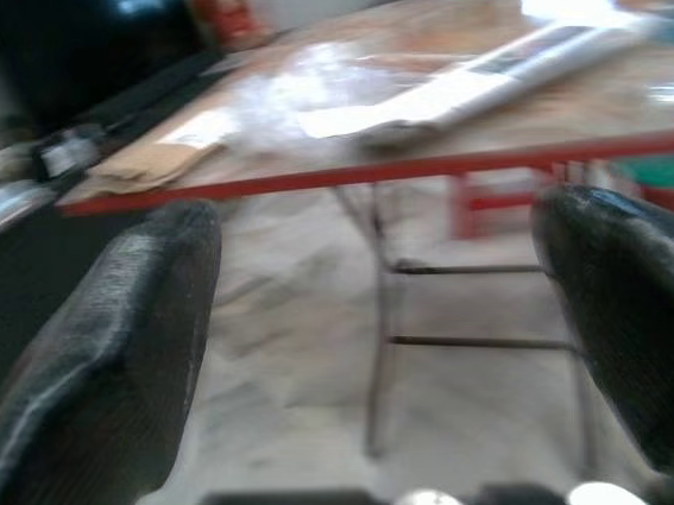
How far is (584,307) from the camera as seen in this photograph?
83mm

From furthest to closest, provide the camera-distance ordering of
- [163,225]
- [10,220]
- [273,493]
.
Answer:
[10,220] > [163,225] > [273,493]

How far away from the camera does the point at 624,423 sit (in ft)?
0.25

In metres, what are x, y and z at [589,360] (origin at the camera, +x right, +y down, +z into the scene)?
(0.045, 0.019, 0.085)

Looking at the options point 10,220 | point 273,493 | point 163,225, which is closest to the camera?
point 273,493

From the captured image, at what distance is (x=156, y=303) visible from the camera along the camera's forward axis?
6.2 centimetres

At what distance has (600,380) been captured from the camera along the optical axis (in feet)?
0.27

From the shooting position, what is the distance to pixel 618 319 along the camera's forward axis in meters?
0.07

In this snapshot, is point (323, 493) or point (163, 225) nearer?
point (323, 493)

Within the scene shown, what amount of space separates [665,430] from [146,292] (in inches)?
2.86

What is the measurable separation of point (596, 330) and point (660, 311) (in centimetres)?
1.6

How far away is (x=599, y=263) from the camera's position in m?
0.08

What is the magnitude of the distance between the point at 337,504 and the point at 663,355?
0.05 meters

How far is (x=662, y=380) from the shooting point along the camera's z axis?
65 millimetres

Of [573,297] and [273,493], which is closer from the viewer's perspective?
[273,493]

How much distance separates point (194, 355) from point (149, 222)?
0.074ft

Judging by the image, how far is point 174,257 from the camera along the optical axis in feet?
0.23

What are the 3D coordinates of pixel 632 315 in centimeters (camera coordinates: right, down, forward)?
(4.3, 0.9, 6.9)

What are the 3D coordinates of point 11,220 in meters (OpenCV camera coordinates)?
(-0.636, -0.063, 0.936)

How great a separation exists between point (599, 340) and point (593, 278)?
0.01 meters

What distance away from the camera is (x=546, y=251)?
0.10 meters

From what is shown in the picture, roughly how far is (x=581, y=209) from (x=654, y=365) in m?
0.03
